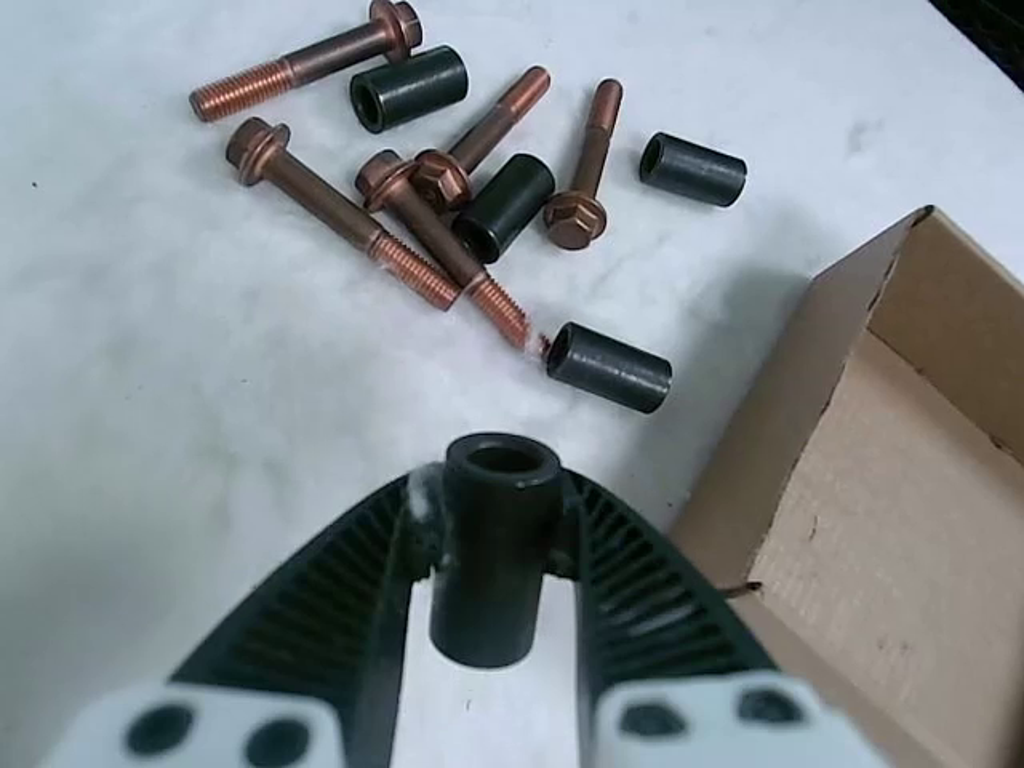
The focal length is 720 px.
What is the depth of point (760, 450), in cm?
21.2
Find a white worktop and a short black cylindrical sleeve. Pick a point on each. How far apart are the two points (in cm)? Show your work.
White worktop: at (146, 368), depth ≈ 18.3 cm
Short black cylindrical sleeve: at (492, 560), depth ≈ 11.6 cm
Offset in the image plane ≈ 9.6 cm
Depth offset = 18.3 - 11.6 = 6.7 cm
Distance = sqrt(offset in the image plane^2 + depth offset^2) = sqrt(9.6^2 + 6.7^2) = 11.7 cm
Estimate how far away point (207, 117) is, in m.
0.210
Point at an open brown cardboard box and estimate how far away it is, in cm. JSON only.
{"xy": [896, 482], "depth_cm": 26.3}
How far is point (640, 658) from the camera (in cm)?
8.8
